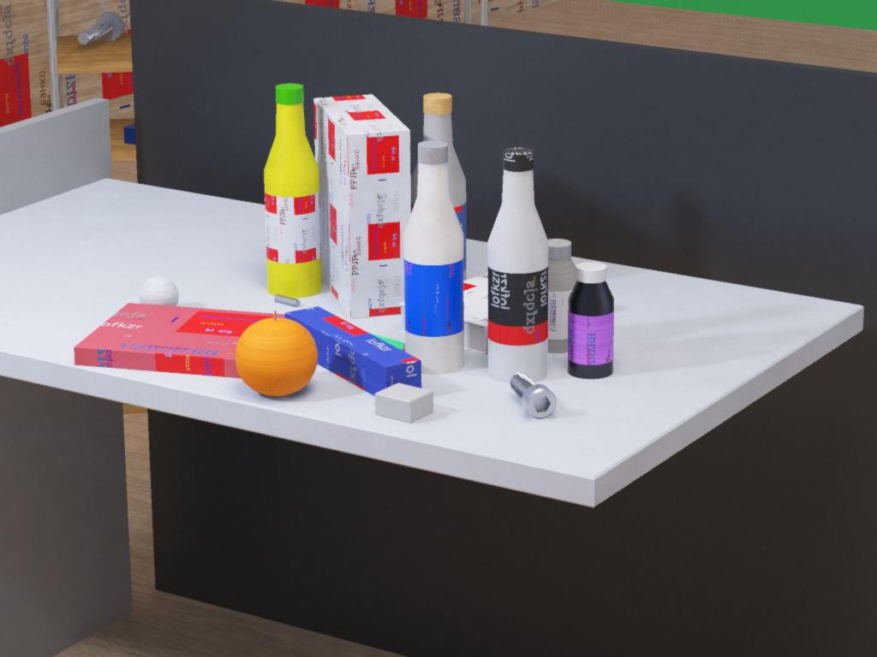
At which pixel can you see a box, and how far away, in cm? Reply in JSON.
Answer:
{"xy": [357, 352], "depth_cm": 262.7}

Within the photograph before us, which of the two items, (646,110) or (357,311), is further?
(646,110)

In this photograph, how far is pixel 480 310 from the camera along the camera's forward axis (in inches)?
109.26

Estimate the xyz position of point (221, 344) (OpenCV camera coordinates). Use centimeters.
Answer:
(-22.1, 1.6, 270.8)

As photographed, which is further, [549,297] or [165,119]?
[165,119]

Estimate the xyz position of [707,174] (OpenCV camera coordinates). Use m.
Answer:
(0.308, -0.176, 3.041)

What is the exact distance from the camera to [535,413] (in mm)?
2544

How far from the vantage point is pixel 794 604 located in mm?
3134

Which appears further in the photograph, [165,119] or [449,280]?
[165,119]

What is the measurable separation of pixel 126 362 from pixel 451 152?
423 millimetres

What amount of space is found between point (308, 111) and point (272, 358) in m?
0.805

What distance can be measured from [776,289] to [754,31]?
4.286 metres

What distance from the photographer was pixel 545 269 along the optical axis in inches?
103.42

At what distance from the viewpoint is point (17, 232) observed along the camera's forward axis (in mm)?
3179

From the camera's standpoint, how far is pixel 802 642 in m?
3.142

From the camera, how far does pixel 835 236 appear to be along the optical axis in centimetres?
297.4

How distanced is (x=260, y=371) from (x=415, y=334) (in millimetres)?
178

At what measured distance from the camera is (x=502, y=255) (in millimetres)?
2610
